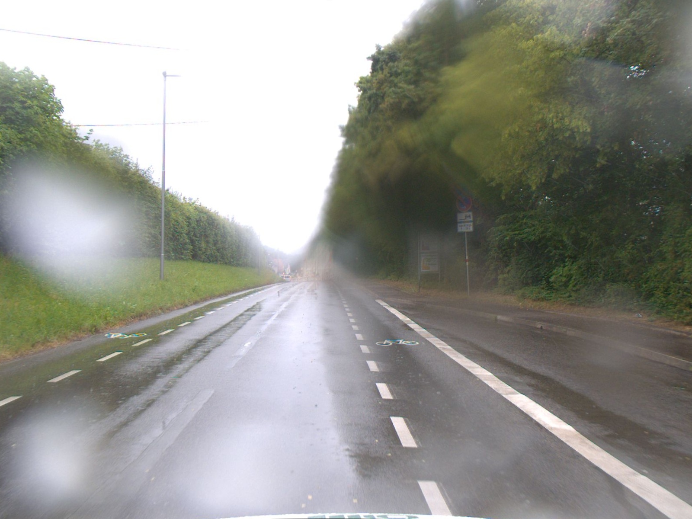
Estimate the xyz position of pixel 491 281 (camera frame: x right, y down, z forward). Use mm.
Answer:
(5415, 796, 26151)

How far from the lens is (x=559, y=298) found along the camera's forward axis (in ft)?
68.5

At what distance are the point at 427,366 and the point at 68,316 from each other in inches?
294

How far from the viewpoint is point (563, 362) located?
1054 centimetres

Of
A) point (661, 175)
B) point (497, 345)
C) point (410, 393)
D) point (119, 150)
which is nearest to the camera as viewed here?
point (410, 393)

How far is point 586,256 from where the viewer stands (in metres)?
20.6

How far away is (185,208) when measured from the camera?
3805 centimetres

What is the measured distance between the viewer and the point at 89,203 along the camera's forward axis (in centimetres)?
2177

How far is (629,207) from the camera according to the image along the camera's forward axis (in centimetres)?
1680

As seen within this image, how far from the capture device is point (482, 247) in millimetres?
25888

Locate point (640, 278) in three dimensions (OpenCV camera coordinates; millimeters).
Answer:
(7073, 434, 16989)

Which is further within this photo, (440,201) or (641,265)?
(440,201)

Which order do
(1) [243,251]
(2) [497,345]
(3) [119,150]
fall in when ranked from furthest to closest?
(1) [243,251] > (3) [119,150] > (2) [497,345]

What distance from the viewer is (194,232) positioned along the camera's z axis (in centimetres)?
4246

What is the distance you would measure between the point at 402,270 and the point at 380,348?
110 ft

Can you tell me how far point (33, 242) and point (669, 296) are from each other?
15.3 m

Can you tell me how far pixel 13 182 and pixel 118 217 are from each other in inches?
359

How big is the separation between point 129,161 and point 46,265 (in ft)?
33.2

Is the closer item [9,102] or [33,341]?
[33,341]

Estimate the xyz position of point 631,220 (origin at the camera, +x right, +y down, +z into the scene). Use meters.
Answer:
(6.68, -0.87, 16.56)

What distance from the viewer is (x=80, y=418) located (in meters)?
6.52

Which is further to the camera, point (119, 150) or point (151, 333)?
point (119, 150)

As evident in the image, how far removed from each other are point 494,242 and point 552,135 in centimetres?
993
